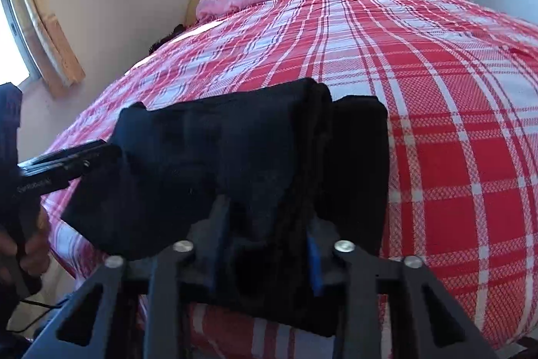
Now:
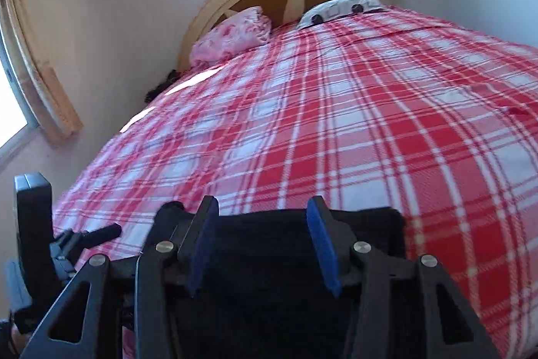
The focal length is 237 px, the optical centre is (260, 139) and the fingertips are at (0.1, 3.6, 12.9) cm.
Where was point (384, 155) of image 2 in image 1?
[372, 64]
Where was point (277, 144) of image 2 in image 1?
[264, 63]
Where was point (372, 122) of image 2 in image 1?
[364, 45]
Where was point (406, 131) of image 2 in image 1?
[398, 50]
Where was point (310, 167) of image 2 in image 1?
[292, 74]
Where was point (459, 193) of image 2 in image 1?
[454, 101]
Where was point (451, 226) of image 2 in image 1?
[447, 132]
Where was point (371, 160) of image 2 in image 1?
[357, 68]
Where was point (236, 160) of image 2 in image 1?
[222, 80]
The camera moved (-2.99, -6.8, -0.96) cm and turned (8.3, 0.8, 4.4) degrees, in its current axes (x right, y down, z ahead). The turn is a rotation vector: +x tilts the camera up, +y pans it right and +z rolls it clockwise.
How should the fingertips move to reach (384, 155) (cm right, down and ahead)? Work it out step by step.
Same point in image 1: (372, 64)
Lens distortion: too large to triangulate
Depth by eye ≈ 22.6 cm
Right of the camera ≈ 13.1 cm
Down from the camera ≈ 1.7 cm
Offset = (right, down, depth) - fingertips = (13.1, 1.7, 22.6) - (0.1, 3.6, 12.9) = (13.0, -1.9, 9.7) cm
Between the fingers? no
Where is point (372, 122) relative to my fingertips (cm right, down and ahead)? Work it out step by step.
Same point in image 1: (364, 45)
Lens distortion: too large to triangulate
Depth by eye ≈ 29.0 cm
Right of the camera ≈ 14.9 cm
Down from the camera ≈ -2.2 cm
Offset = (right, down, depth) - fingertips = (14.9, -2.2, 29.0) - (0.1, 3.6, 12.9) = (14.8, -5.8, 16.1) cm
Between the fingers? no
